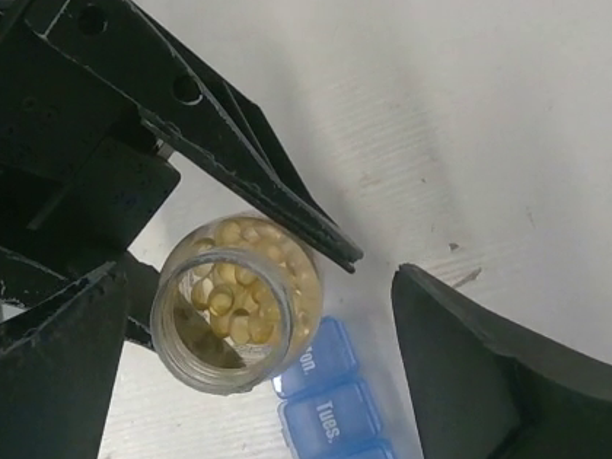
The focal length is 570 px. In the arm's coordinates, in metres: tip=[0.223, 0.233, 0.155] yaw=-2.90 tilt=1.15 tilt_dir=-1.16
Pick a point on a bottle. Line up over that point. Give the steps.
Bottle: pixel (236, 314)
Spot straight below the gripper: (260, 276)
Gap right in the picture ≈ -0.007 m
Gap up in the picture ≈ -0.010 m
Picture right, in the arm's axes = (cos(yaw), sin(yaw)) = (cos(-2.90), sin(-2.90)) = (-0.971, -0.239)
Picture up, in the arm's axes = (-sin(yaw), cos(yaw)) = (0.239, -0.971)
Move = gap right × picture right + gap up × picture up = -0.007 × (-0.971, -0.239) + (-0.010) × (0.239, -0.971) = (0.004, 0.011) m
Target = tip + move = (0.223, 0.233) + (0.004, 0.011) = (0.227, 0.244) m
Length of the move = √(0.004² + 0.011²) = 0.012 m
Lined up before the move (within 0.02 m)? 0.012 < 0.02, so yes
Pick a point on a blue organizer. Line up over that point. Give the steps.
Blue organizer: pixel (327, 423)
Spot straight below the gripper: (260, 276)
Gap right in the picture ≈ -0.013 m, after correcting for the viewing angle (in raw pixels, the point is right of the landing spot)
Gap up in the picture ≈ -0.051 m
Picture right, in the arm's axes = (cos(yaw), sin(yaw)) = (cos(-2.90), sin(-2.90)) = (-0.971, -0.239)
Picture up, in the arm's axes = (-sin(yaw), cos(yaw)) = (0.239, -0.971)
Move = gap right × picture right + gap up × picture up = -0.013 × (-0.971, -0.239) + (-0.051) × (0.239, -0.971) = (0.000, 0.053) m
Target = tip + move = (0.223, 0.233) + (0.000, 0.053) = (0.223, 0.286) m
Length of the move = √(0.000² + 0.053²) = 0.053 m
Lined up before the move (within 0.02 m)? 0.053 ≥ 0.02, so no
